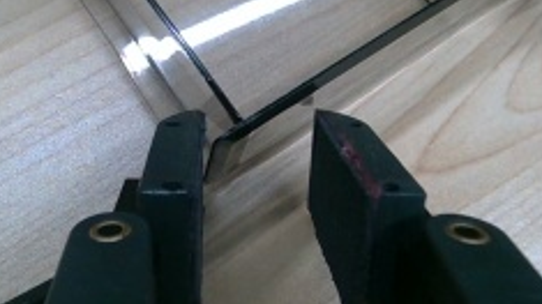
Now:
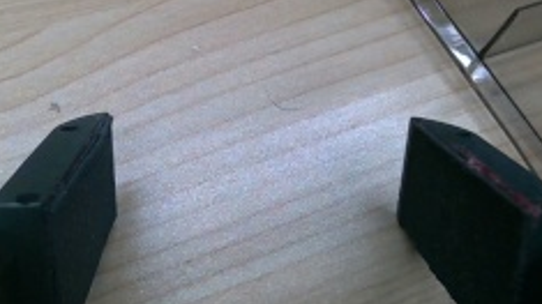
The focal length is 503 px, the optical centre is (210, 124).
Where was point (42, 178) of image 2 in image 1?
on the gripper
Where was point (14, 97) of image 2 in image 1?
out of view
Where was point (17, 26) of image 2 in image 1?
out of view
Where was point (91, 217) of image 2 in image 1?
on the gripper
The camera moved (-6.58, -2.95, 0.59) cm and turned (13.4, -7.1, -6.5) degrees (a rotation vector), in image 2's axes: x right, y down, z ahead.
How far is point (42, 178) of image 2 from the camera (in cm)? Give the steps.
Same point in image 1: it moves with the camera, so can't triangulate
Depth by eye ≈ 7.6 cm
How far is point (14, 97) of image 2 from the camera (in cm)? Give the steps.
Same point in image 1: out of view, so can't triangulate
Depth by eye ≈ 15.8 cm
